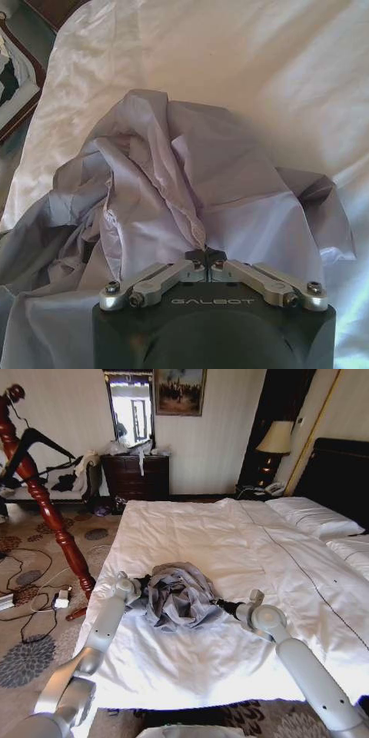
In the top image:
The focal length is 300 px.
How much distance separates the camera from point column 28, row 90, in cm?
approx. 287.9 centimeters
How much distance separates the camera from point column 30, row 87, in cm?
approx. 285.9 centimeters
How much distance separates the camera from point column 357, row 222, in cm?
approx. 23.5 centimeters
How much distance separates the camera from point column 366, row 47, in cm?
approx. 29.9 centimeters
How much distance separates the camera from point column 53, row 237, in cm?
approx. 41.1 centimeters
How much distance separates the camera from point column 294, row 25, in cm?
approx. 39.0 centimeters
